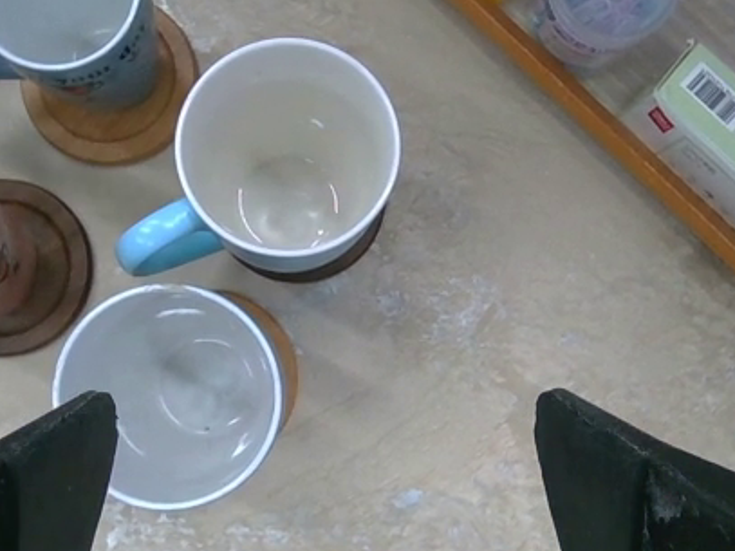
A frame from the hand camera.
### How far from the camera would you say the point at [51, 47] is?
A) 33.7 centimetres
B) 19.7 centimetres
A

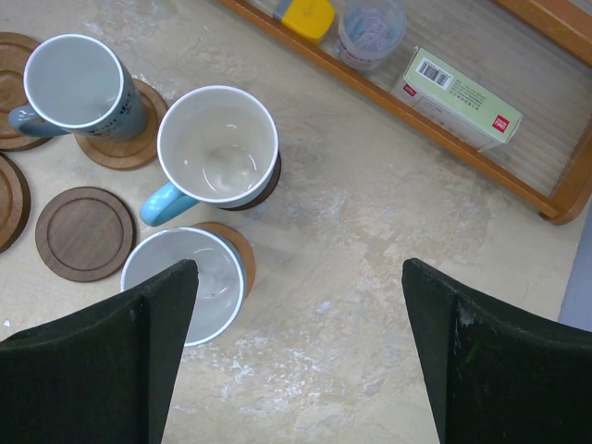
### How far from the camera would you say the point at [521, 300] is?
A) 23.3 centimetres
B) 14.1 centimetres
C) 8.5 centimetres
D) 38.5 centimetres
D

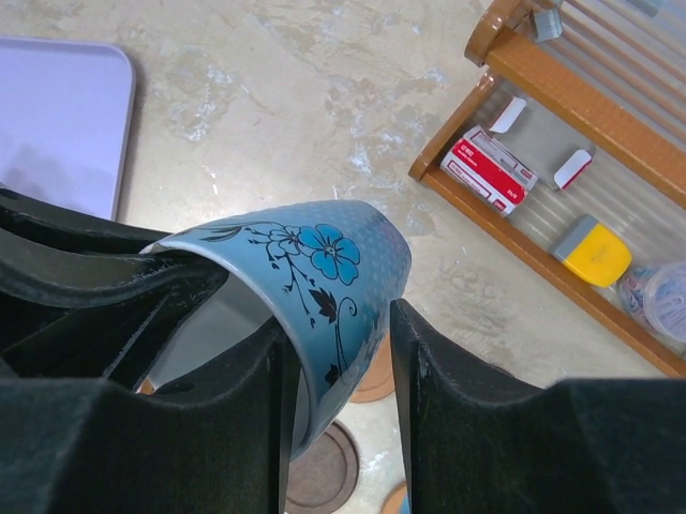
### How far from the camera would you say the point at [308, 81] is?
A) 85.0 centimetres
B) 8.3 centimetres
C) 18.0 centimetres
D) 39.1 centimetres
D

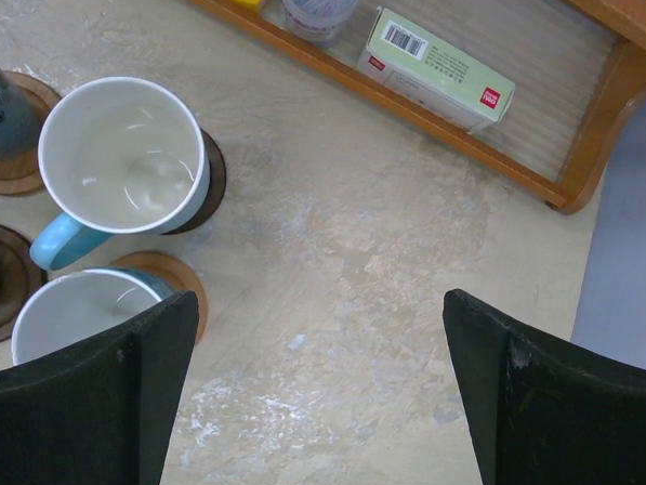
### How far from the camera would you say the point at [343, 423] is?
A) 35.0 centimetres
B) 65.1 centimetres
A

